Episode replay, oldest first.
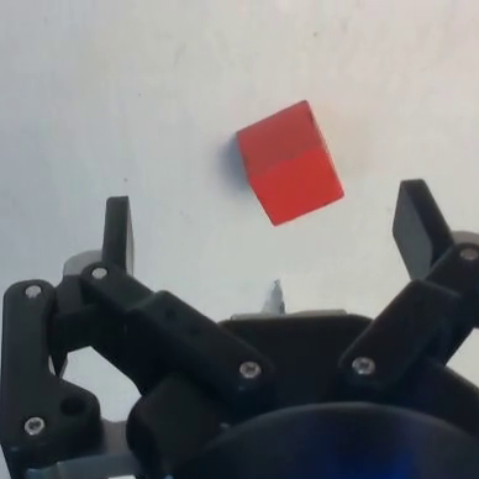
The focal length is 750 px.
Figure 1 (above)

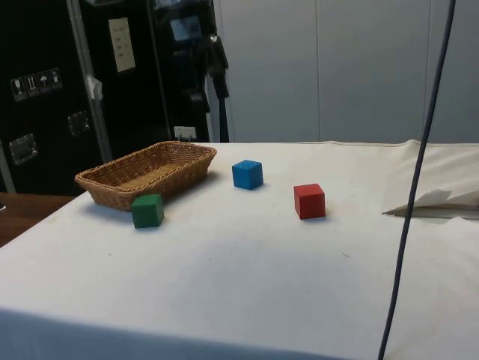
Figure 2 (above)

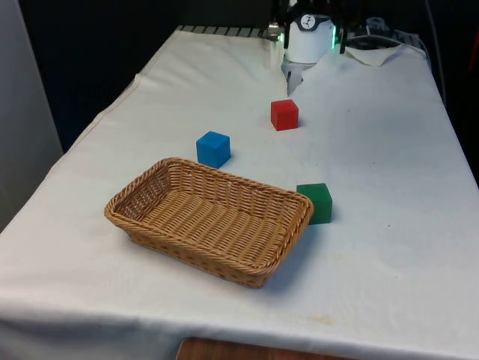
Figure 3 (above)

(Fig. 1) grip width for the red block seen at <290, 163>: 2.0 inches.
